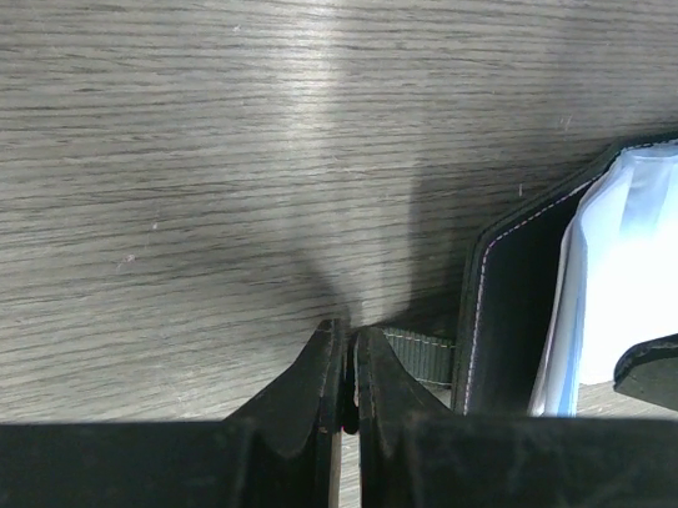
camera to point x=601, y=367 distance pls 21.1 cm
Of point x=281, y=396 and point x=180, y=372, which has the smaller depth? Point x=281, y=396
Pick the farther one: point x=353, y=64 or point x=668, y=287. Point x=668, y=287
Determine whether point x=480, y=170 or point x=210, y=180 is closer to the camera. Point x=210, y=180
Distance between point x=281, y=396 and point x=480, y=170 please 8.8 cm
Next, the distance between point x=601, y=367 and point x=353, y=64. 16.2 cm
